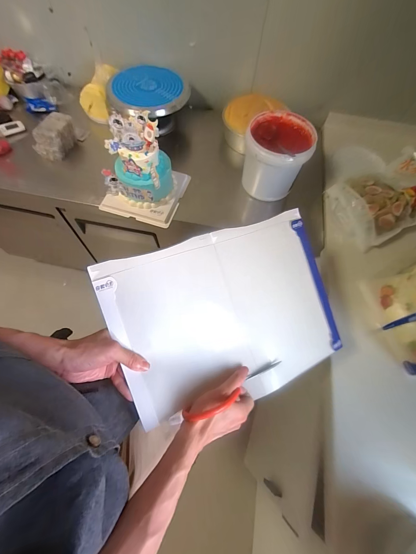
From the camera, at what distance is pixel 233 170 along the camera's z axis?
1012 millimetres

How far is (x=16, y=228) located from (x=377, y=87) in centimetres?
167.8

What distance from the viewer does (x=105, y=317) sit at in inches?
15.28

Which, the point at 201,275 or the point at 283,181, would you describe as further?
the point at 283,181

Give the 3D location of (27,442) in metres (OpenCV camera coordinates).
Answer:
(-0.120, 0.110, 0.166)

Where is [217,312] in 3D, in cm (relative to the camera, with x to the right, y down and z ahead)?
(1.9, 6.9, 48.9)

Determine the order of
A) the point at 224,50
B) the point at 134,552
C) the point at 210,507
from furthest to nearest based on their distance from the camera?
the point at 210,507 > the point at 224,50 > the point at 134,552

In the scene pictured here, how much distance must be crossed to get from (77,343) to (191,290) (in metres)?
0.203

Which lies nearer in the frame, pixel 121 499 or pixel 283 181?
pixel 121 499

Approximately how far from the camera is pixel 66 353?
0.345 metres

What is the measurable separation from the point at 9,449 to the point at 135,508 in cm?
21.0

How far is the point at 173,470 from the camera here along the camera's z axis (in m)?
0.318

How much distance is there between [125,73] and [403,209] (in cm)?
102.0

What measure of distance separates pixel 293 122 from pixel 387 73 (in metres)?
0.604

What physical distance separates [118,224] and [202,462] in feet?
4.383

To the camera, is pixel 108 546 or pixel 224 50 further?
pixel 224 50

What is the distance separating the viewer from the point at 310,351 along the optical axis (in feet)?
1.711

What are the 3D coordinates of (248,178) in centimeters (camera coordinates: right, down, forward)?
(13.0, -31.4, 79.9)

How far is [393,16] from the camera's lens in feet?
2.894

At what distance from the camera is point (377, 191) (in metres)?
0.753

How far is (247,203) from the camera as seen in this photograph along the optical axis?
0.878 meters

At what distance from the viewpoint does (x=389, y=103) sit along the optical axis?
1072 millimetres

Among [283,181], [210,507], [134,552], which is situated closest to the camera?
[134,552]
